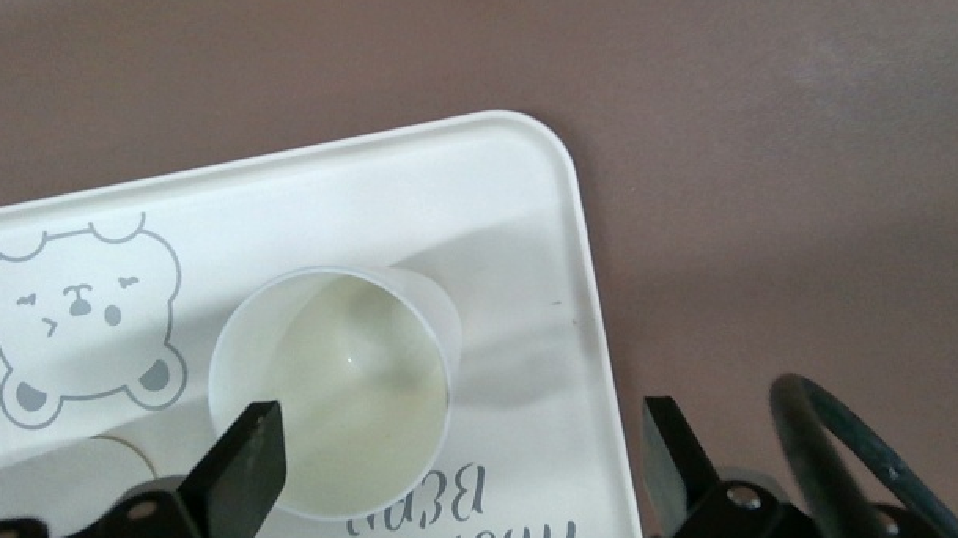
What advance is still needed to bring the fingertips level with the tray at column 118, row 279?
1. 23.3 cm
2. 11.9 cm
2

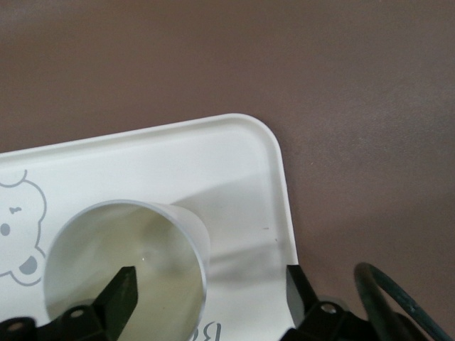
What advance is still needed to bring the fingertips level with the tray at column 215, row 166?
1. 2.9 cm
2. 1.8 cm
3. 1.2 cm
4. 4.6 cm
4

